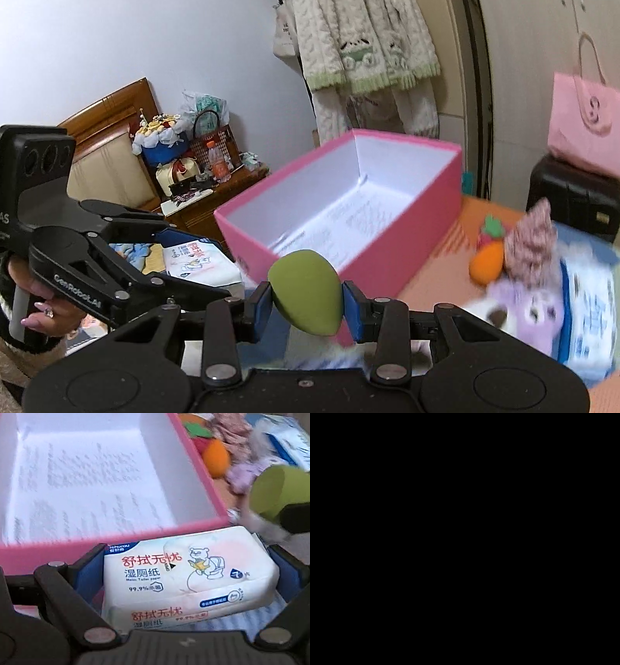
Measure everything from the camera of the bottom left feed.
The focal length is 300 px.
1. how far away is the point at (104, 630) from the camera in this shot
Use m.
0.068 metres
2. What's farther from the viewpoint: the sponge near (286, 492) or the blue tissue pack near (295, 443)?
The blue tissue pack
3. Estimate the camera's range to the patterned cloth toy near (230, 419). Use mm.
405 millimetres
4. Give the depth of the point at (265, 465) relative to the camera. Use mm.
391 millimetres
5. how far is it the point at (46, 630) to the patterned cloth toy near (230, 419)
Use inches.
16.3 inches
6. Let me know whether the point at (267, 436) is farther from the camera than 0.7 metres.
No
